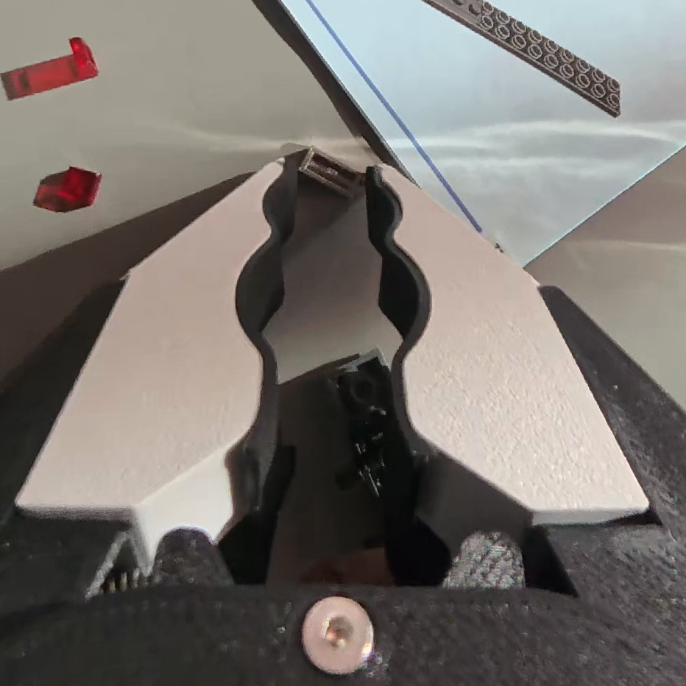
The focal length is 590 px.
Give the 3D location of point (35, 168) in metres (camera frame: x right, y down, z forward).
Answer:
(-0.080, -0.046, 0.146)

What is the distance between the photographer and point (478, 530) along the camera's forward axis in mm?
74

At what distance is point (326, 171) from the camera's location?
149 millimetres

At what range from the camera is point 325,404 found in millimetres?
155

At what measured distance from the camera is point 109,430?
75 millimetres

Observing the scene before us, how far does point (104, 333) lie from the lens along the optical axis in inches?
3.42

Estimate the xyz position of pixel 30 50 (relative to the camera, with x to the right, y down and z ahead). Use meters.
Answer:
(-0.083, -0.078, 0.143)

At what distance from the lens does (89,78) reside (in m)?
0.144

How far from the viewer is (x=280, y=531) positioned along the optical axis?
15.6 cm

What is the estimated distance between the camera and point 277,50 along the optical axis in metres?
0.147

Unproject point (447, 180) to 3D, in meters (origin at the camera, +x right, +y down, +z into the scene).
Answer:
(0.027, -0.044, 0.151)

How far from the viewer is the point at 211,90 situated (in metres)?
0.147
